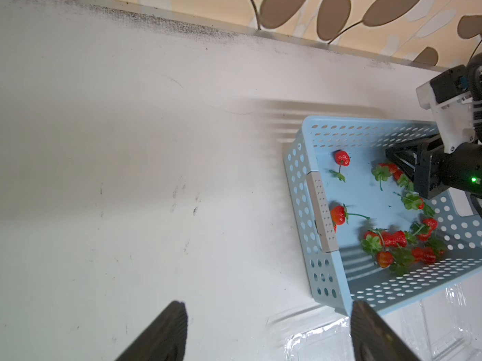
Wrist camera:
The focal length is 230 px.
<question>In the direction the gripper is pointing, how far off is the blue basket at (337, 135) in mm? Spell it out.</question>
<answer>two hundred fifty-four millimetres</answer>
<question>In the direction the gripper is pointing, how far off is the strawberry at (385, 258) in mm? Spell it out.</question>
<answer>one hundred eighty-eight millimetres</answer>
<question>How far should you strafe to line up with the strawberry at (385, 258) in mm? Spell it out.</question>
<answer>right one hundred sixty-eight millimetres</answer>
